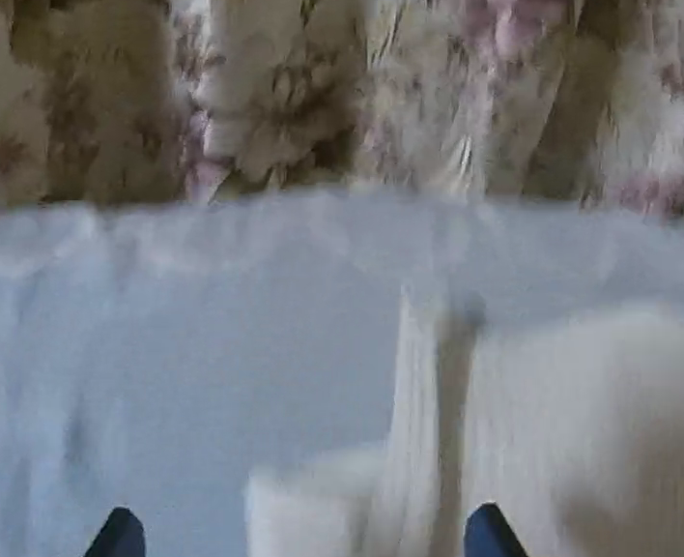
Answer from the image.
Query: In terms of distance to the camera, which is greater: the spot at [64, 426] or the spot at [418, 366]?
Result: the spot at [418, 366]
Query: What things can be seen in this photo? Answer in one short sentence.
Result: A cream ribbed cloth item on a pale blue-grey cloth surface, floral fabric behind it, and two dark gripper tips.
Query: Which has more distance from the camera: the spot at [252, 230] or the point at pixel [669, 494]?
Result: the spot at [252, 230]
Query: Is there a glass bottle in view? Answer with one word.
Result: No
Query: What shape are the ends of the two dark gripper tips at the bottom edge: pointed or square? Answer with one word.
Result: Pointed
Query: dist the spot at [42, 278] to the point at pixel [669, 494] (m)?
Result: 0.310 m
